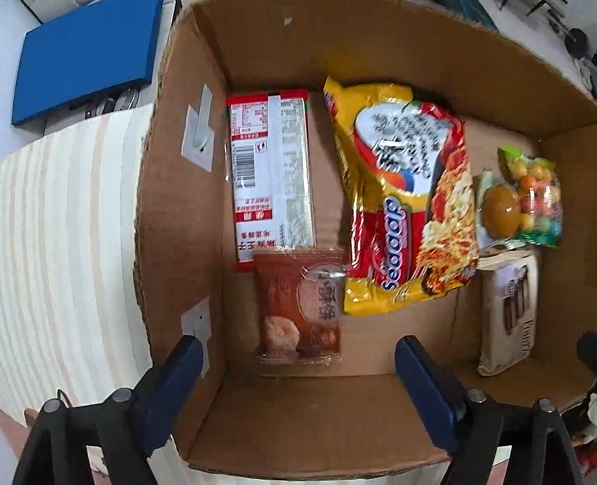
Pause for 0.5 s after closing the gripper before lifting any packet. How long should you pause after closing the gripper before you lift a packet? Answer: I should pause for 0.5 s.
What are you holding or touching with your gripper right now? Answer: Nothing, the gripper is open
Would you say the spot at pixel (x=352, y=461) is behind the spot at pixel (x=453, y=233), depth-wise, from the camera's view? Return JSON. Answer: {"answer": false}
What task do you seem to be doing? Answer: I seem to be picking packaged items from a box or placing them into it.
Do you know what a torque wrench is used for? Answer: It is used to tighten bolts or nuts to a set torque.
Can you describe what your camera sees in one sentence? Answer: An open cardboard box holding several packaged snacks sits on a striped surface, with two dark gripper fingers reaching in from the bottom of the view.
